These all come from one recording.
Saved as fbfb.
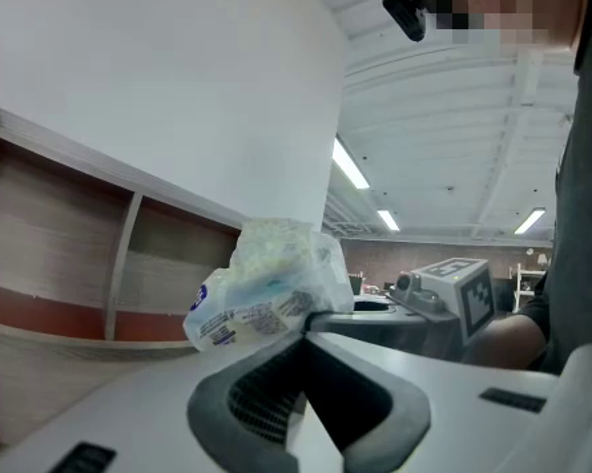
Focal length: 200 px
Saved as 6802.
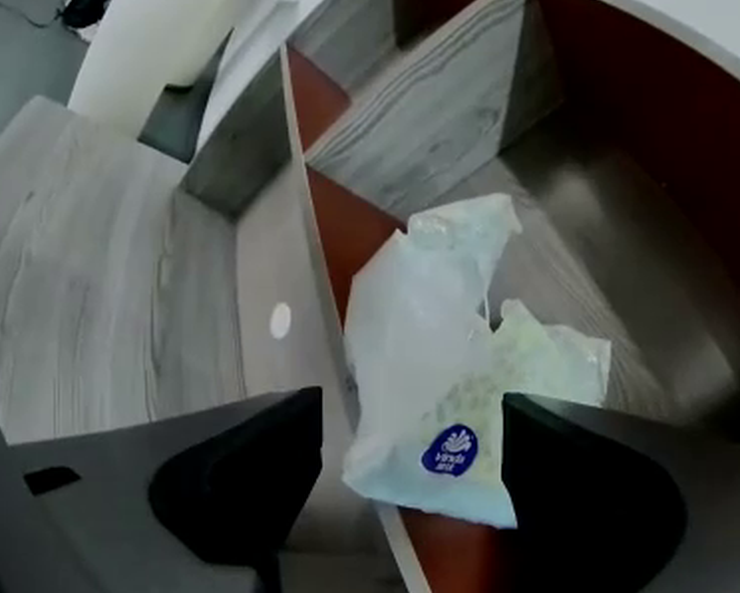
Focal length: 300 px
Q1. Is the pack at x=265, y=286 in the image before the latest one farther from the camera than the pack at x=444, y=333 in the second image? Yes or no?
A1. Yes

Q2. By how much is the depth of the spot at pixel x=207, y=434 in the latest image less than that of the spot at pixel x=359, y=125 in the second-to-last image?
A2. 2.26 meters

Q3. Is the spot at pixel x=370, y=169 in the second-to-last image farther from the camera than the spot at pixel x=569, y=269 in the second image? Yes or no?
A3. Yes

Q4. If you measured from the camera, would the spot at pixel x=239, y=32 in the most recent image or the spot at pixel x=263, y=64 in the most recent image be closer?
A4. The spot at pixel x=263, y=64 in the most recent image

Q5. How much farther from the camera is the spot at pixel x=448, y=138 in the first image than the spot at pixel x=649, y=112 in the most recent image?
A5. 1.94 meters

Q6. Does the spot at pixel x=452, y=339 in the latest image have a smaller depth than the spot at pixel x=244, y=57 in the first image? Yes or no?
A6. Yes

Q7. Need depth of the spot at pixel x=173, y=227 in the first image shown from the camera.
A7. 0.39 meters

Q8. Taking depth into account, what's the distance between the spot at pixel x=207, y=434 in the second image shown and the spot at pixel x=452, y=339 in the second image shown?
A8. 0.07 meters

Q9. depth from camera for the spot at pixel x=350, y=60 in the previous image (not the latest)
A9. 1.50 meters

